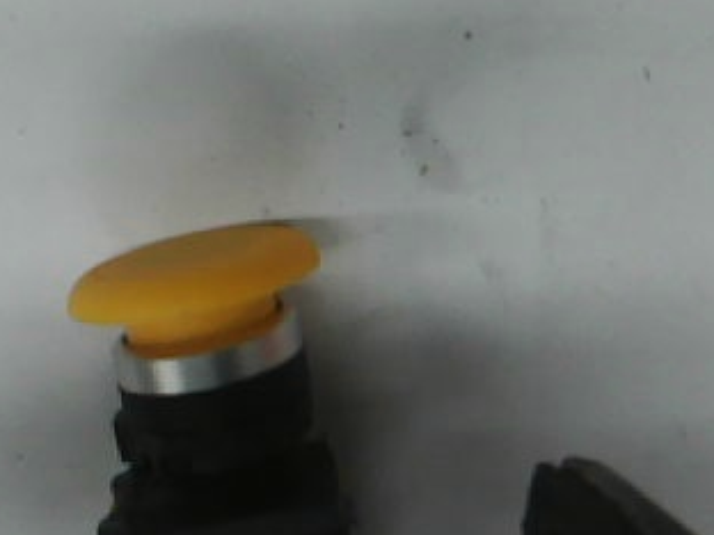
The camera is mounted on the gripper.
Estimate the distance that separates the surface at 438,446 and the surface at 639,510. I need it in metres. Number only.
0.091
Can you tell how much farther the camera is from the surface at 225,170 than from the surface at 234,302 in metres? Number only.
0.025
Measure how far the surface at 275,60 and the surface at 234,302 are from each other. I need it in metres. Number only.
0.046
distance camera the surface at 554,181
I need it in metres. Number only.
0.188
